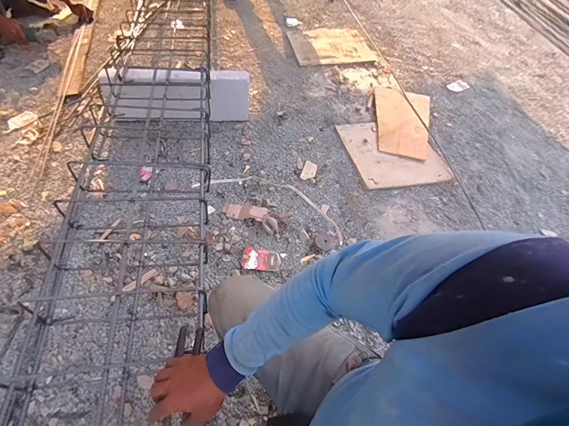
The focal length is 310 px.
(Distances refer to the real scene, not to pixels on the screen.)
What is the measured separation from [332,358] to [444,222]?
2.832ft

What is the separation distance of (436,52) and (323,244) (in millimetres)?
1636

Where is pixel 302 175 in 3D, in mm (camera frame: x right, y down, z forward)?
(66, -148, 1248)

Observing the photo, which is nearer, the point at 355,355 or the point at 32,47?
the point at 355,355

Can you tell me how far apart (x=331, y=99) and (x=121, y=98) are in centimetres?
97.1

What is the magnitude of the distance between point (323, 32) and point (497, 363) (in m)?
2.140

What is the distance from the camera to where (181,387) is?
43.2 centimetres

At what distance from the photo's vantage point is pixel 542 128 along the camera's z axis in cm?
165.9

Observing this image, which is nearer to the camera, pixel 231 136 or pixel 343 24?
pixel 231 136

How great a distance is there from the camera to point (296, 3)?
2.192 meters

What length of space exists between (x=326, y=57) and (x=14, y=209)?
165.9 centimetres

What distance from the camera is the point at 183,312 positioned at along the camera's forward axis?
0.866 m

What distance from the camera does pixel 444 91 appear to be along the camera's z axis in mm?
1797

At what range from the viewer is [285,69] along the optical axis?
5.604 feet

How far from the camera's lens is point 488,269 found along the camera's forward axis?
198mm

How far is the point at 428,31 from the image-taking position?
2.194 m

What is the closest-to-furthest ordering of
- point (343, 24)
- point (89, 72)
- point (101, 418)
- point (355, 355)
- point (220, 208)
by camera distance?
point (355, 355)
point (101, 418)
point (220, 208)
point (89, 72)
point (343, 24)

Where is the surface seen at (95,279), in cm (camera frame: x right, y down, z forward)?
(-59.3, 20.9, 90.2)

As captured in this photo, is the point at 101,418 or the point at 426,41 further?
the point at 426,41

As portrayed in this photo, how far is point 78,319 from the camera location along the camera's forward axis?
0.826m

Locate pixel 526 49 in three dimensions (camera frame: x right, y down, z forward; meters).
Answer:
(1.558, -1.061, 2.183)

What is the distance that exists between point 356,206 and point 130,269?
0.834m

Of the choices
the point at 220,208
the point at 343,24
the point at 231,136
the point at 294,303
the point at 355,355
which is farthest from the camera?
the point at 343,24
